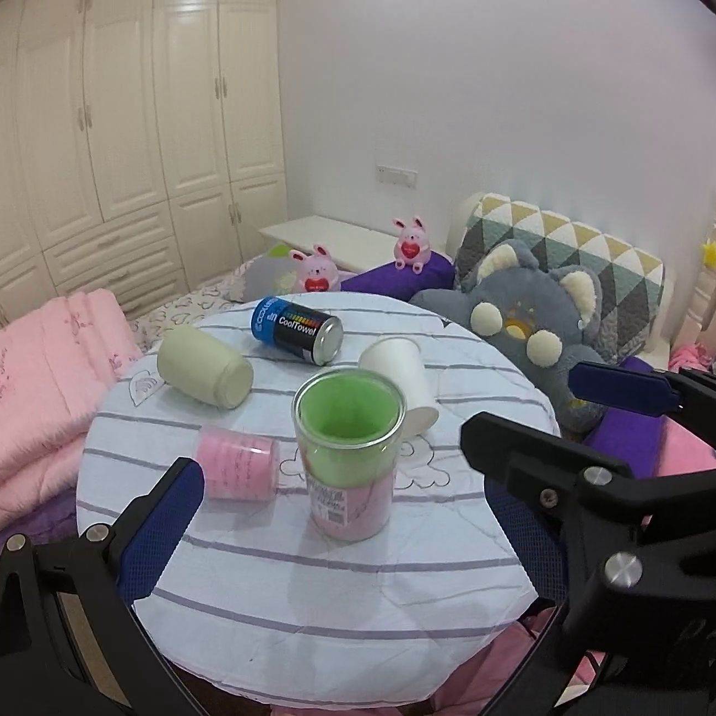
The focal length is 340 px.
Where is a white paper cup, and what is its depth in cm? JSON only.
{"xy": [393, 356], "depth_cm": 33.8}
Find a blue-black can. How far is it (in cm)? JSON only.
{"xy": [310, 334], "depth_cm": 39.6}
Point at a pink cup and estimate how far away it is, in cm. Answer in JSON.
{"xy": [240, 463], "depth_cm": 25.7}
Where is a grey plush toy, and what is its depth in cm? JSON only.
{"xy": [540, 319], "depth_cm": 74.2}
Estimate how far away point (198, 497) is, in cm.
10.3
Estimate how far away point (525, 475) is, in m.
0.069
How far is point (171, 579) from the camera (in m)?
0.213
